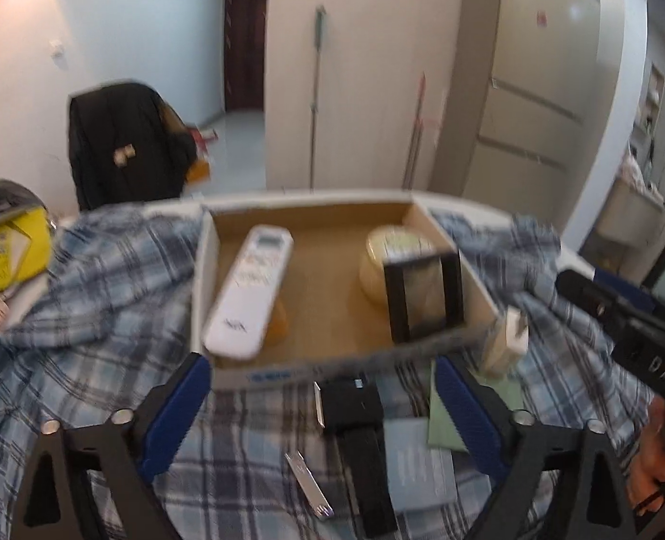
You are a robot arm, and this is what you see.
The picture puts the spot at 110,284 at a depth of 239 millimetres.
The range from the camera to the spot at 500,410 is 68 millimetres.
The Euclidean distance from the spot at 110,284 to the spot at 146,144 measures 1104 millimetres.
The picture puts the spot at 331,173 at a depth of 1567 millimetres.
